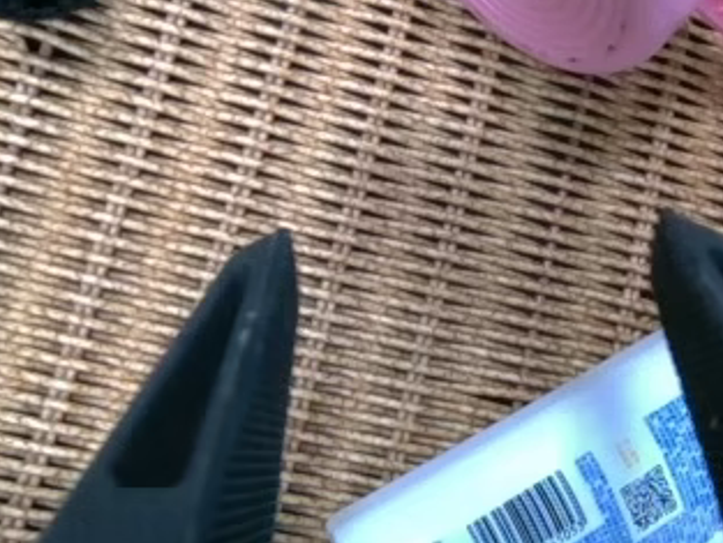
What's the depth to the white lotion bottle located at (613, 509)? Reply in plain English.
Around 6.5 in.
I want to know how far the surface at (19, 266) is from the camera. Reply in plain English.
The camera is 7.4 in from the surface at (19, 266).
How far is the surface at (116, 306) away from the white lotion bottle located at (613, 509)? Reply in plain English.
Straight line: 5.1 in.
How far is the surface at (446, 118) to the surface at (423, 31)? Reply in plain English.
Estimated: 1.0 in.
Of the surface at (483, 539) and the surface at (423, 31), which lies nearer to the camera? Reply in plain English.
Pretty sure it's the surface at (483, 539).
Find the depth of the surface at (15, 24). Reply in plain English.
Roughly 7.6 in from the viewpoint.
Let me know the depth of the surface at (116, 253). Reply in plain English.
Roughly 7.6 in from the viewpoint.
